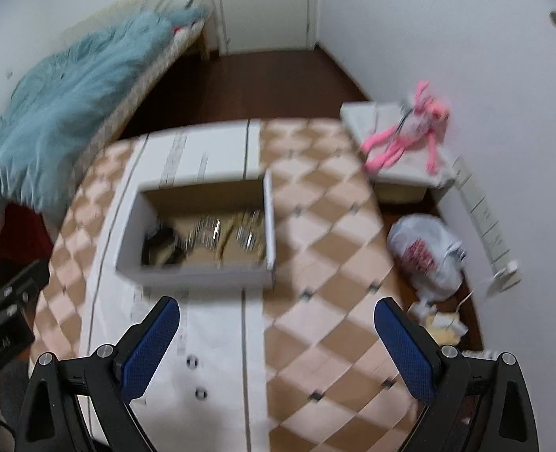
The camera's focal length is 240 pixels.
Pixel [82, 111] and pixel [365, 41] differ in depth, and the closer of them is pixel [82, 111].
Between pixel [200, 110] and pixel [299, 328], the one that comes first in depth is pixel [299, 328].
Comparing how far pixel [344, 129] and pixel [322, 217] are from the camera, the nearer is pixel [322, 217].
The distance between the camera and pixel [141, 201] comes out to 29.1cm.
